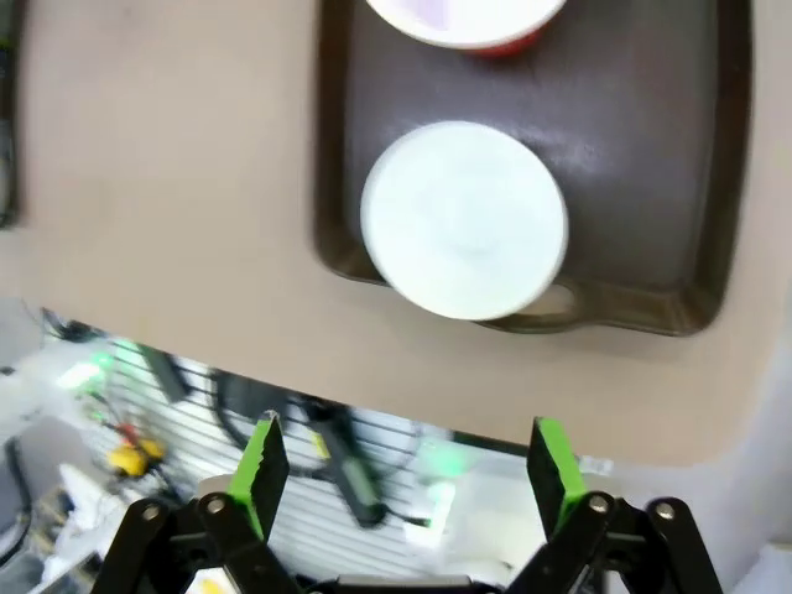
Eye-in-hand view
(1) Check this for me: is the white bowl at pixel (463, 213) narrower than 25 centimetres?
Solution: yes
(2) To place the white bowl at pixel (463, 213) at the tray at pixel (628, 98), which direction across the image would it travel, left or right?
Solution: right
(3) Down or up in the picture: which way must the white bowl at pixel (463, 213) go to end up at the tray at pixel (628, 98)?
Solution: up
